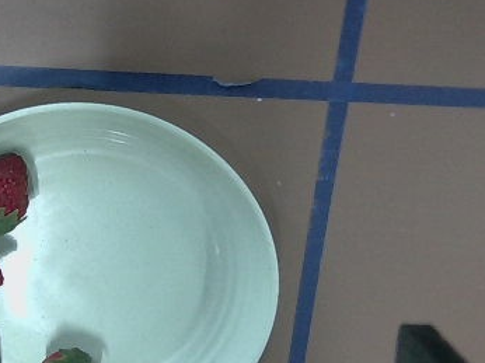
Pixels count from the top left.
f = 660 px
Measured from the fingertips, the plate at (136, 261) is 182 mm away.
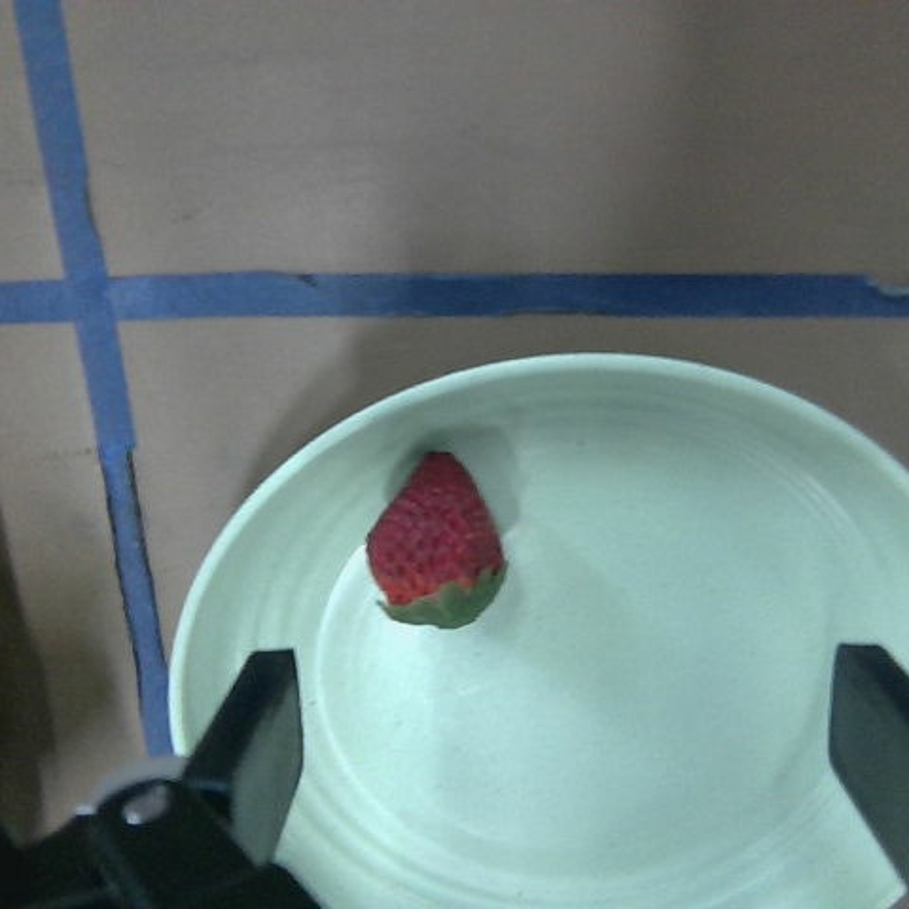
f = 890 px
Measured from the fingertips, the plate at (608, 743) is 91 mm away.
